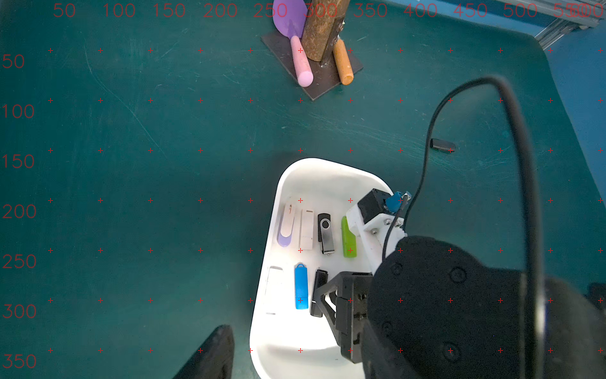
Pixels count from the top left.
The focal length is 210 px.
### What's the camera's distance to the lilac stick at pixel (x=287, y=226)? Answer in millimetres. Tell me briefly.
Maybe 297 millimeters.

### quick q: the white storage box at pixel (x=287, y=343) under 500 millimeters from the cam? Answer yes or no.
yes

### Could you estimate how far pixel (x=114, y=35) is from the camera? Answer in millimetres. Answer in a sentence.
I'd say 320 millimeters.

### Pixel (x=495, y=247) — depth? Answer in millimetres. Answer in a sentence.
It's about 381 millimeters away.

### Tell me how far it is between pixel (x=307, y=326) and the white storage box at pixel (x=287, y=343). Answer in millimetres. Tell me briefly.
Somewhere around 31 millimeters.

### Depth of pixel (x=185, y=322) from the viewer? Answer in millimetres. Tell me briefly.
Roughly 246 millimeters.

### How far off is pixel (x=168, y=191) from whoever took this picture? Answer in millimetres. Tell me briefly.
279 millimeters from the camera.

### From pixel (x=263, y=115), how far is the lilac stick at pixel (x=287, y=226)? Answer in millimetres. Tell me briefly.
~169 millimeters

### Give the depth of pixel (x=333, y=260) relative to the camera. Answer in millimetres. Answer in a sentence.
It's roughly 305 millimeters from the lens.

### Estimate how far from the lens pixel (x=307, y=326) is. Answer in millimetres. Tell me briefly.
Maybe 274 millimeters.

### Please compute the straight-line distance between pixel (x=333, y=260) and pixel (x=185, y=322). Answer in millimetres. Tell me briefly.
Best guess: 198 millimeters.

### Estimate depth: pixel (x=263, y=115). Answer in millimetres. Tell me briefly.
343 millimeters from the camera.

